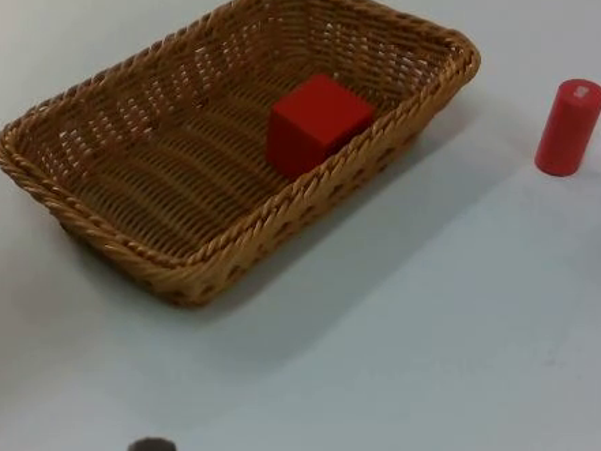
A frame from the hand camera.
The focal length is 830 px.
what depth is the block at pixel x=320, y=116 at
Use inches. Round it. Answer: I'd estimate 20 in.
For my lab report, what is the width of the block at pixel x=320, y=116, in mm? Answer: Around 68 mm, I'd say.
